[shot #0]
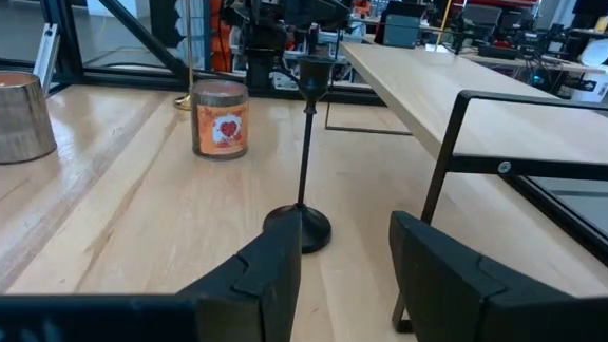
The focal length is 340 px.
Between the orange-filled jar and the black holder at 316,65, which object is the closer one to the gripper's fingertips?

the black holder

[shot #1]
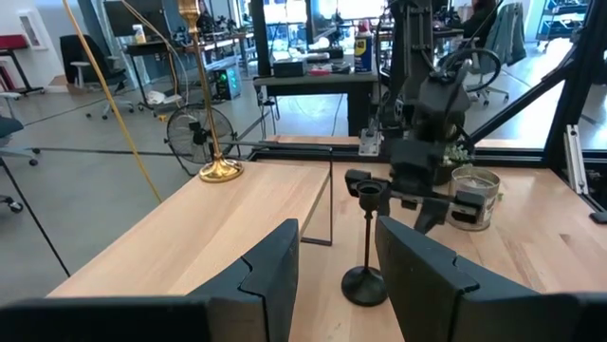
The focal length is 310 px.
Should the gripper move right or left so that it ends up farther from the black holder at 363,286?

left

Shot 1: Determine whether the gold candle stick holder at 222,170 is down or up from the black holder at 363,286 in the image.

up

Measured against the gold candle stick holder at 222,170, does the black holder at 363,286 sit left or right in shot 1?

right

